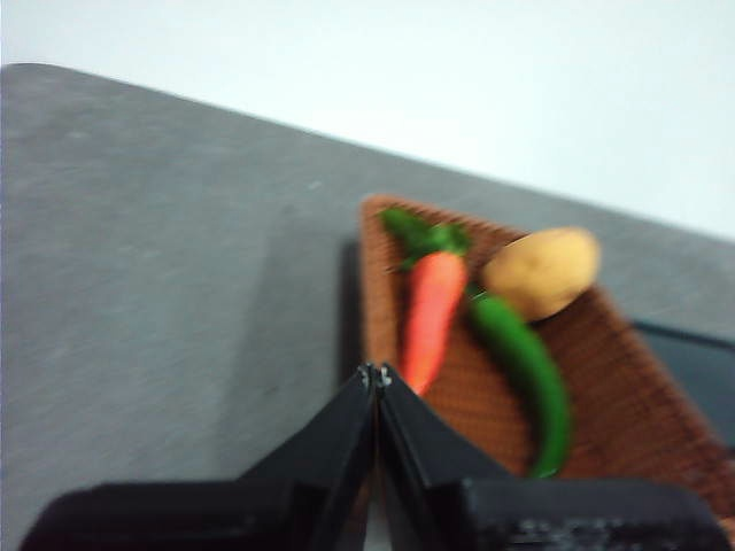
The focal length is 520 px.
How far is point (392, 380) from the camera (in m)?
0.118
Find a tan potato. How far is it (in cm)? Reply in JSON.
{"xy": [542, 270], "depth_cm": 39.4}
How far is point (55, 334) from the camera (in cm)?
28.7
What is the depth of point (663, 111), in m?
0.802
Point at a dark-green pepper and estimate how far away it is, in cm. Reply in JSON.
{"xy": [528, 374], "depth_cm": 34.2}
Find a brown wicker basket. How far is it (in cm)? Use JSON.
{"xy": [643, 402], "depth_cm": 32.4}
